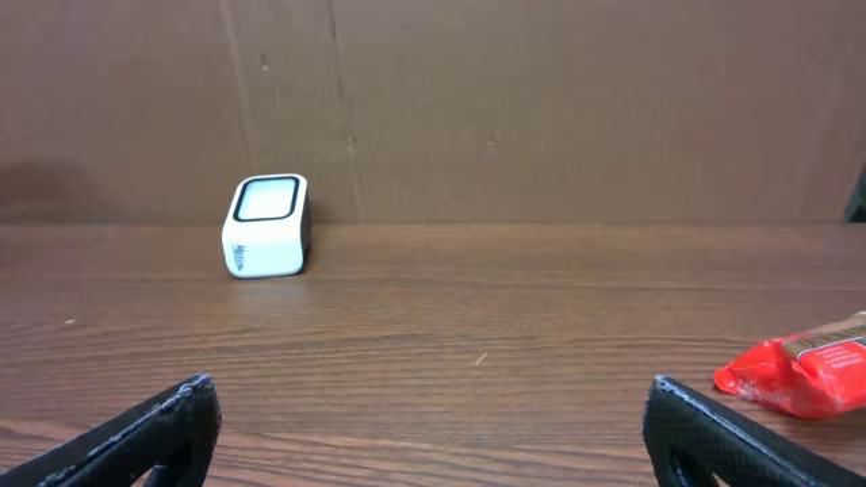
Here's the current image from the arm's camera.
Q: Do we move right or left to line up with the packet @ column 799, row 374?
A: right
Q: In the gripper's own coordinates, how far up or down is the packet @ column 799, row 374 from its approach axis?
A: down 121 mm
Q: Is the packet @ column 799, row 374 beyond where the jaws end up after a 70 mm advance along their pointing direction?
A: yes
